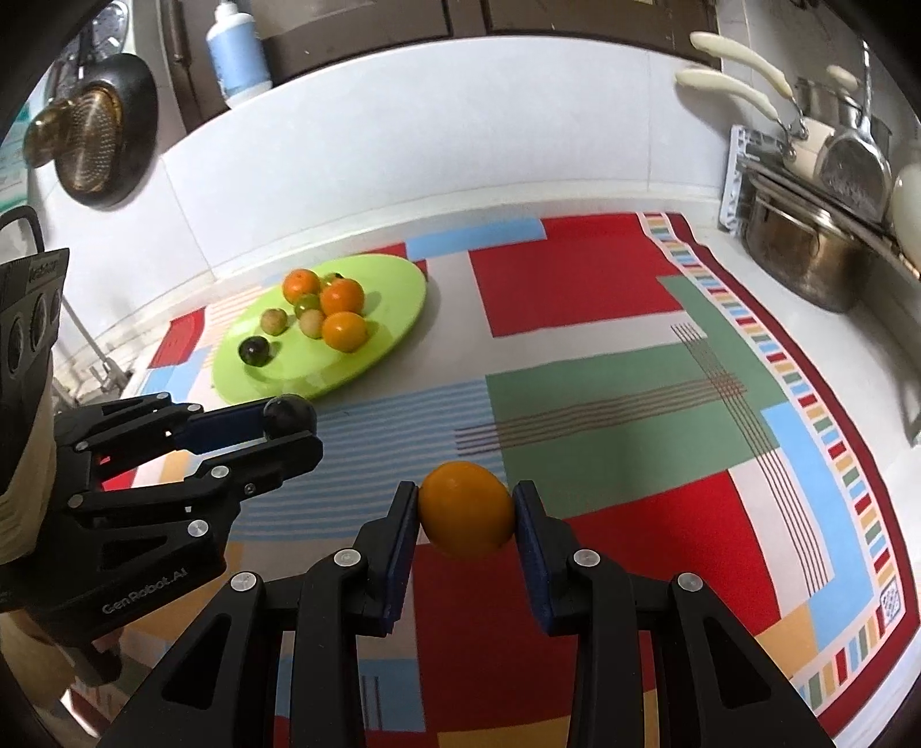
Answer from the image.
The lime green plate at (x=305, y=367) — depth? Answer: 10.6 in
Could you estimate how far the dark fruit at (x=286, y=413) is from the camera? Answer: 5.4 in
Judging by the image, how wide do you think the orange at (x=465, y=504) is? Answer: 1.1 in
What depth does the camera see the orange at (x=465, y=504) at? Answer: 3.9 in
